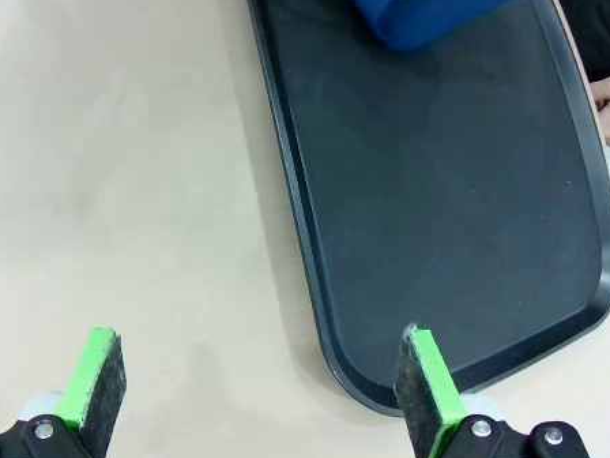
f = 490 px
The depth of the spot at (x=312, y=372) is 9.8 inches.
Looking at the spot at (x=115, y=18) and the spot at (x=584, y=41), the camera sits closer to the spot at (x=115, y=18).
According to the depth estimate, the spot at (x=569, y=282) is 12.7 inches from the camera.
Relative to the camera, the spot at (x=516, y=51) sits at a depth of 13.0 inches.
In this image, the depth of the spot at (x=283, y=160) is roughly 9.6 inches.
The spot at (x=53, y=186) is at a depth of 8.5 inches.
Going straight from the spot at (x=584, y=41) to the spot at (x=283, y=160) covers 15.5 inches.
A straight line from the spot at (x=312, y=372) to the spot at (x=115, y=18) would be 8.6 inches long.
